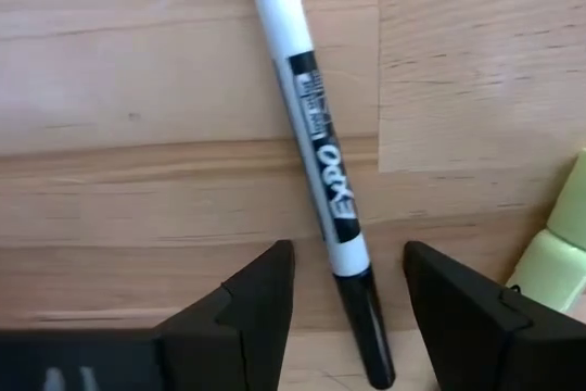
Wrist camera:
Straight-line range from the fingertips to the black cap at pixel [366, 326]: 2.0 cm.
